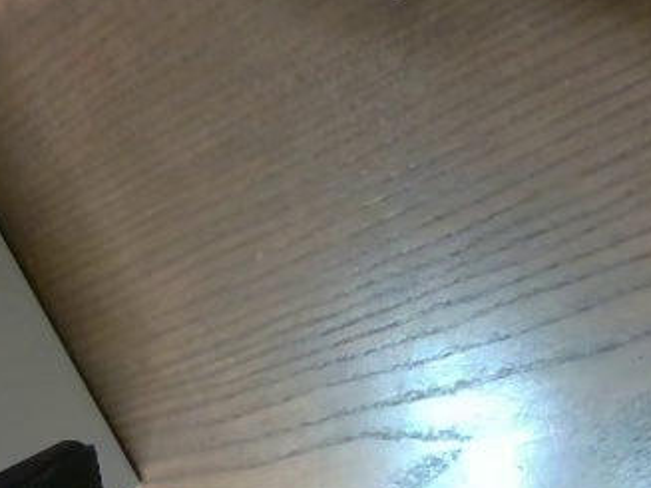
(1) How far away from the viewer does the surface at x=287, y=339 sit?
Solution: 21.6 cm
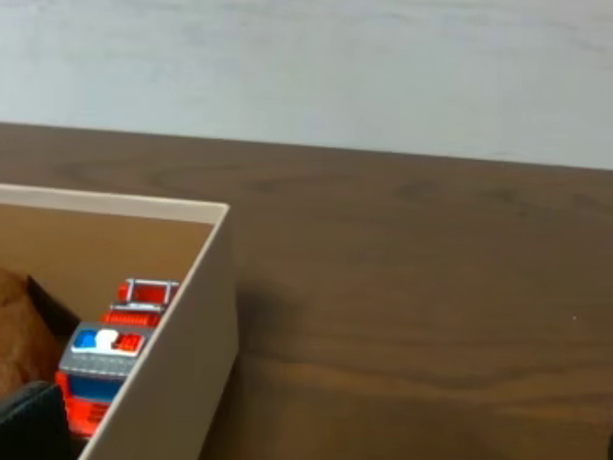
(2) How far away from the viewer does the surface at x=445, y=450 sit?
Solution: 28.7 cm
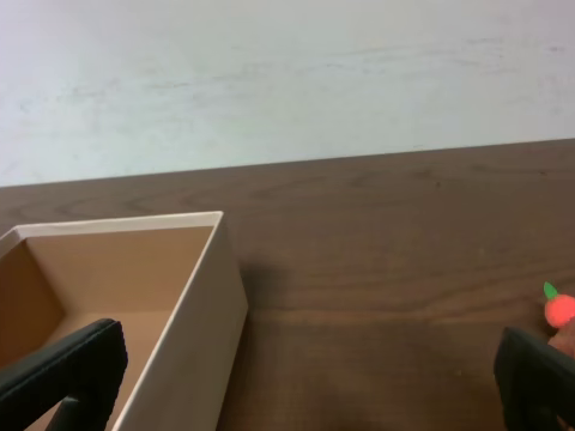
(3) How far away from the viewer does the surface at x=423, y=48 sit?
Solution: 51.7 cm
